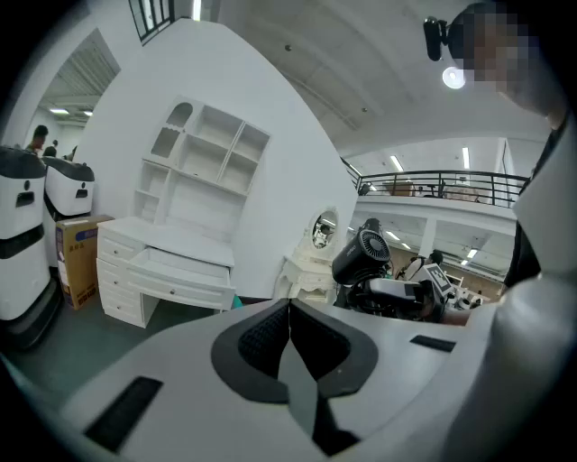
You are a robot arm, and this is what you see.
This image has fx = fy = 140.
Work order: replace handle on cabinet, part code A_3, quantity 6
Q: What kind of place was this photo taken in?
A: It is a large indoor space with white walls, a high ceiling and a railed upper level.
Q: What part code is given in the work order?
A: The part code is A_3.
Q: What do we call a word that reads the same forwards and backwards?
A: It is called a palindrome.
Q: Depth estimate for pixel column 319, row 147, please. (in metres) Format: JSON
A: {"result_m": 1.67}
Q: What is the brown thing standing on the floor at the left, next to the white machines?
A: A cardboard box
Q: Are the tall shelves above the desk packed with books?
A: No, those shelves look empty.
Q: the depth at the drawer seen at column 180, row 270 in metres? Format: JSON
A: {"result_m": 0.74}
